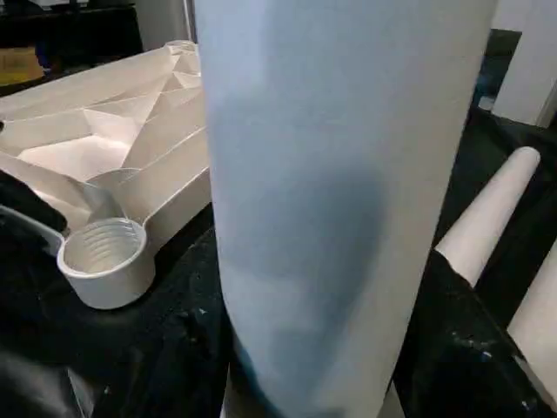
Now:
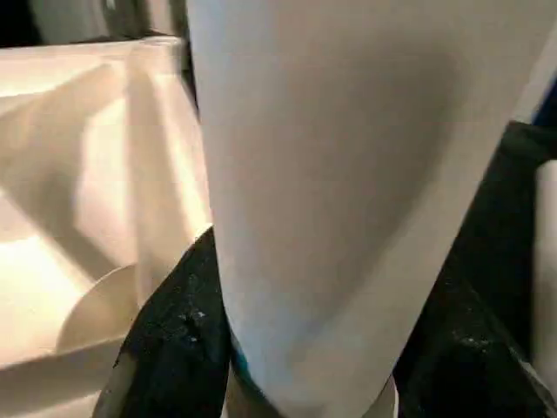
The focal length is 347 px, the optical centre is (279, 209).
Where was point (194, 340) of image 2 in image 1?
on the gripper
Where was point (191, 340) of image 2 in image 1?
on the gripper
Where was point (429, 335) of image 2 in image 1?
on the gripper
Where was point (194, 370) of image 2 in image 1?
on the gripper
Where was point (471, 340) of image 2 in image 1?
on the gripper
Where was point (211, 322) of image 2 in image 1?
on the gripper
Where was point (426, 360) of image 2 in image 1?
on the gripper
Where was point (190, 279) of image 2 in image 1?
on the gripper
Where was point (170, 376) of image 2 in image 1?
on the gripper
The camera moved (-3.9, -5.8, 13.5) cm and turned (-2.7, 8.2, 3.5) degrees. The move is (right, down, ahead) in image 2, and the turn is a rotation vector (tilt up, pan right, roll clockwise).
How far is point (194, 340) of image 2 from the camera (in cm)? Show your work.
In image 1: it moves with the camera, so can't triangulate
Depth by eye: about 6.8 cm
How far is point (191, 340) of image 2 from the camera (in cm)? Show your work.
In image 1: it moves with the camera, so can't triangulate
Depth by eye: about 6.7 cm
